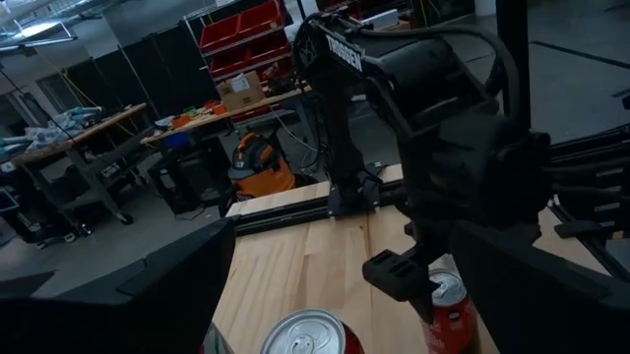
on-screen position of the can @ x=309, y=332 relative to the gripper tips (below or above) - below
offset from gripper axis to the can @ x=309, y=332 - left by 1.5 centimetres, down by 9.8 centimetres
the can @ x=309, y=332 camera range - 19.3 centimetres
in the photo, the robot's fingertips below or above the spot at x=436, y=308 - above
